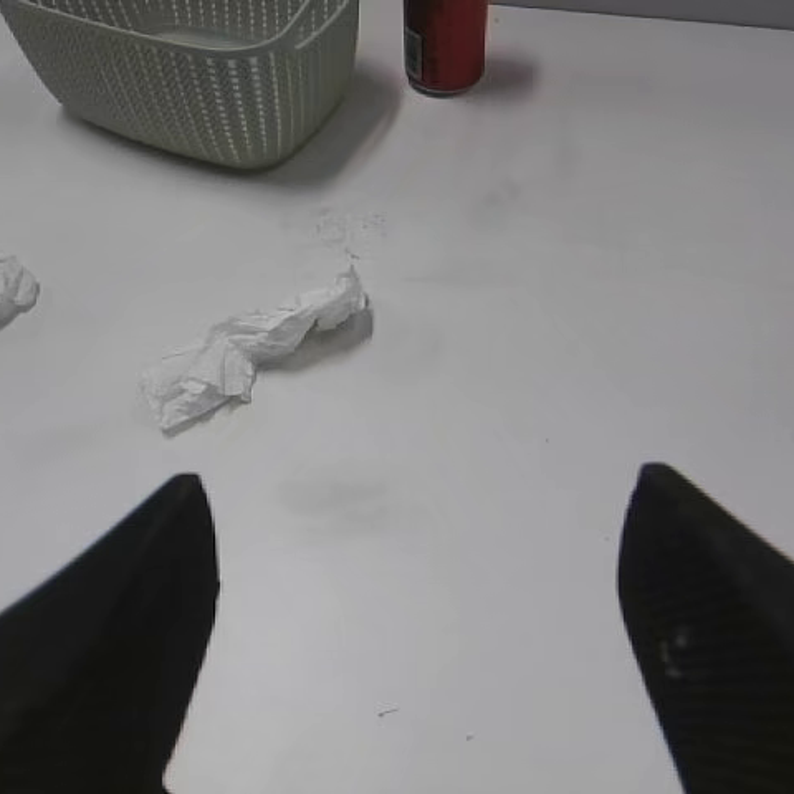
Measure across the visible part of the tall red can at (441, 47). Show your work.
Physical size ~ 5.1 cm
Edge pixels: (406, 47), (483, 47)
Size in pixels = 483 - 406 = 77 px
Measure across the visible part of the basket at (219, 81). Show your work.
Physical size ~ 18.9 cm
Edge pixels: (45, 84), (346, 84)
Size in pixels = 346 - 45 = 301 px
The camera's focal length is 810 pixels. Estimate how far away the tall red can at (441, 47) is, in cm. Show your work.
Depth = focal length * physical size / size in pixels = 810 * 5.1 / 77 = 53.6 cm
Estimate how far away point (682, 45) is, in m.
0.590
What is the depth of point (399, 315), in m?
0.428
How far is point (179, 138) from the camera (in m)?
0.487
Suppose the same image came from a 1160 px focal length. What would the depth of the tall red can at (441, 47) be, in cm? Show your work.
Depth = focal length * physical size / size in pixels = 1160 * 5.1 / 77 = 76.8 cm
